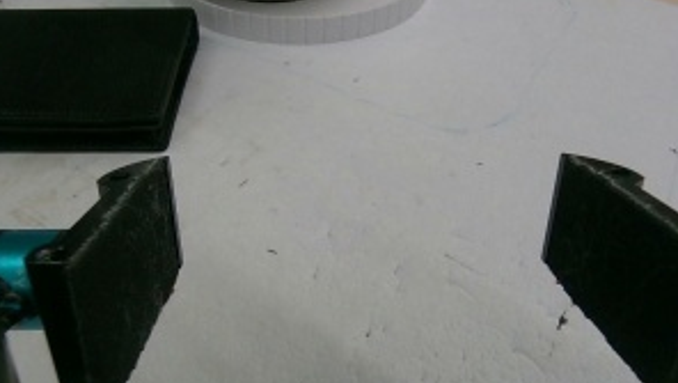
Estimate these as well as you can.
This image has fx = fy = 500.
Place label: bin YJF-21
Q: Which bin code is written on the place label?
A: YJF-21
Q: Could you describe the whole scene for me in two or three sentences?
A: A pair of dark, flat gripper jaws reaches in from the left and right sides, with a shiny teal part visible behind the left one. Between them is an empty stretch of white surface with small dark specks and faint marks. At the top are a flat black item on the left and the ridged rim of a round pale object near the middle.
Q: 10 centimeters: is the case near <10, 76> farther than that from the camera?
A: yep
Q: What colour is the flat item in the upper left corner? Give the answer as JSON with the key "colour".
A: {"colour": "black"}
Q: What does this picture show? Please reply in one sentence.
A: Two dark gripper jaws are held open over a marked white surface, with a flat black item and part of a round pale object near the top.
